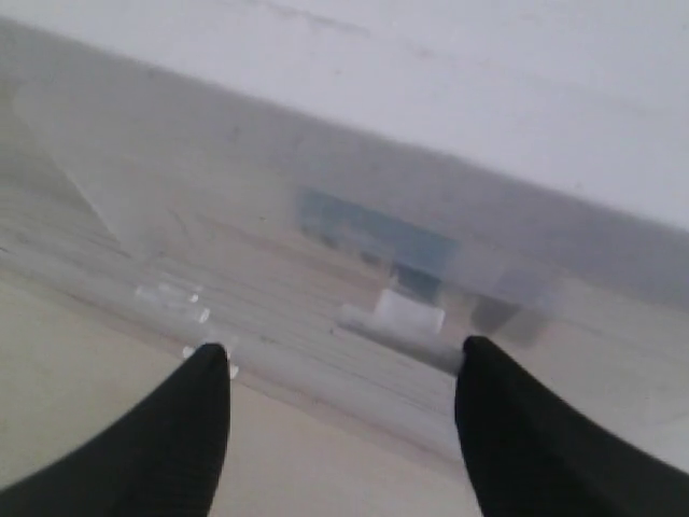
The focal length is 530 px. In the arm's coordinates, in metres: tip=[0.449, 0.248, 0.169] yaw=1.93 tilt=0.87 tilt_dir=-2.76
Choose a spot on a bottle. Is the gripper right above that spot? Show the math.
Bottle: at (371, 231)
Where the gripper would land: (343, 463)
Gap right in the image ≈ 0.006 m
Gap up in the image ≈ 0.021 m
Image right, in the arm's axes = (cos(yaw), sin(yaw)) = (cos(1.93), sin(1.93)) = (-0.352, 0.936)
Image up, in the arm's axes = (-sin(yaw), cos(yaw)) = (-0.936, -0.352)
Move = gap right × image right + gap up × image up = 0.006 × (-0.352, 0.936) + 0.021 × (-0.936, -0.352) = (-0.022, -0.002) m
Target = tip + move = (0.449, 0.248) + (-0.022, -0.002) = (0.427, 0.246) m
Length of the move = √((-0.022)² + (-0.002)²) = 0.022 m
Lined up (within 0.02 m)? 0.022 ≥ 0.02, so no
